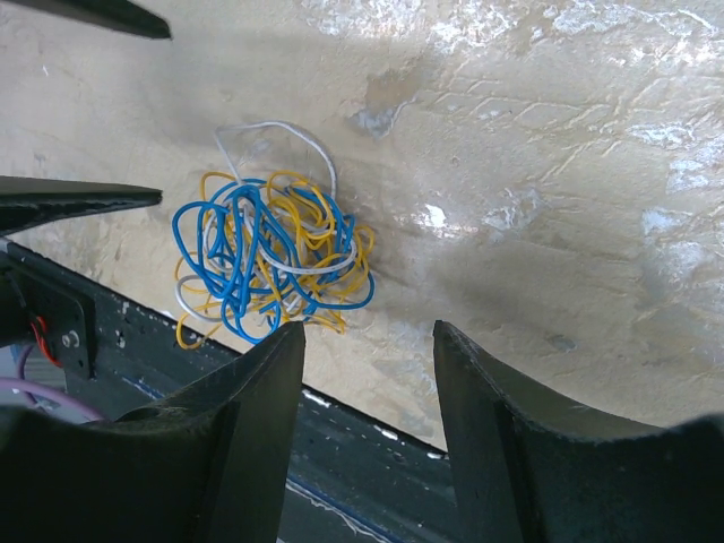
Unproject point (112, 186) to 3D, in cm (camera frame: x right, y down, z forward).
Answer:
(-9.8, -3.5, 16.7)

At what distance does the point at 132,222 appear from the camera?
0.947 ft

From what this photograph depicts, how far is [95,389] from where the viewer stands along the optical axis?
0.357 metres

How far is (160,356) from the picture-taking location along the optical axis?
30.5 cm

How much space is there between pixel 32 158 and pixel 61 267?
0.277ft

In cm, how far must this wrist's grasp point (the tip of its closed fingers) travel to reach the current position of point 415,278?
5.2

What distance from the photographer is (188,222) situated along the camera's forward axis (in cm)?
25.7

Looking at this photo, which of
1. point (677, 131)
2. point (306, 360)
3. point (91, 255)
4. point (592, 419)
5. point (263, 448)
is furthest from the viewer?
point (91, 255)

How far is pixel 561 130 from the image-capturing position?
0.152 meters

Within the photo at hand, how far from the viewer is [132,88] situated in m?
0.258

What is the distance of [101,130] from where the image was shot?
0.283 meters

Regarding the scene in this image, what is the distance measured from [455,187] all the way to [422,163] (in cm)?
1.7

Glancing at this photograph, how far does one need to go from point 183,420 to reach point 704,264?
15.6 centimetres

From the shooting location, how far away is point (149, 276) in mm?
293

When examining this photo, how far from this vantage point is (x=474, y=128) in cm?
16.6

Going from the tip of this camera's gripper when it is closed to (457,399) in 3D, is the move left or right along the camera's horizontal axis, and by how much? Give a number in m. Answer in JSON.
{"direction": "right", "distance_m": 0.022}

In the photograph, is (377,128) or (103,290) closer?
(377,128)

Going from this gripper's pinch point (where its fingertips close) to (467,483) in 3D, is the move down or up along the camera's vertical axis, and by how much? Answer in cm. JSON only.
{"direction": "down", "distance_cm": 2.7}

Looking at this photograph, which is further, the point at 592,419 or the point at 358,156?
the point at 358,156

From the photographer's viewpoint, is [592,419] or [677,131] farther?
[677,131]

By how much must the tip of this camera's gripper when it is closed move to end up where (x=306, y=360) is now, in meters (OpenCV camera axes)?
(-0.034, 0.026, 0.090)

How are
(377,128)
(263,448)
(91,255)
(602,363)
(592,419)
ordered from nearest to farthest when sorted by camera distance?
(592,419), (263,448), (602,363), (377,128), (91,255)

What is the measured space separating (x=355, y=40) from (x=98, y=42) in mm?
182

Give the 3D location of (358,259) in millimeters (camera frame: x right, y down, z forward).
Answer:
(-6, -8, 194)

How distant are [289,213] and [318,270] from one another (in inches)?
1.09

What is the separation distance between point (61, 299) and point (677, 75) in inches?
15.69

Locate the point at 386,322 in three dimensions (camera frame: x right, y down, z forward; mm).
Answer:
(7, 21, 208)
